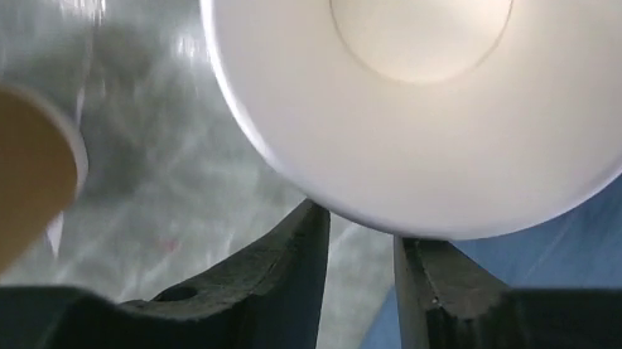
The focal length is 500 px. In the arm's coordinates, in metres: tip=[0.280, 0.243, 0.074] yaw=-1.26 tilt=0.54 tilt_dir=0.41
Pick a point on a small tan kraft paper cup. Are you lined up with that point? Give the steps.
Small tan kraft paper cup: at (11, 175)
Where the gripper would land: (373, 142)
Offset right in the picture ≈ -0.119 m
Offset up in the picture ≈ 0.002 m
Picture right, in the arm's axes = (cos(yaw), sin(yaw)) = (cos(-1.26), sin(-1.26)) = (0.306, -0.952)
Picture up, in the arm's axes = (-sin(yaw), cos(yaw)) = (0.952, 0.306)
Move = offset right · picture right + offset up · picture up = -0.119 · (0.306, -0.952) + 0.002 · (0.952, 0.306) = (-0.035, 0.114) m
Target = tip + move = (0.280, 0.243) + (-0.035, 0.114) = (0.245, 0.357) m
Distance to move = √((-0.035)² + 0.114²) = 0.119 m
Lined up (within 0.02 m)? 0.119 ≥ 0.02, so no
